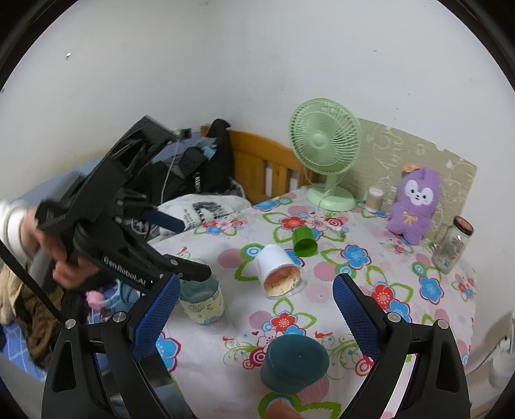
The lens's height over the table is 29.9 cm.
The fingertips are 19.7 cm off the table.
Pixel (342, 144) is 21.8 cm above the table.
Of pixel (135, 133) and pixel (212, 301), pixel (135, 133) is higher.
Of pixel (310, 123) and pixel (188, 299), pixel (188, 299) is lower.
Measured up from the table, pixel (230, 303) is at 0.0 cm.
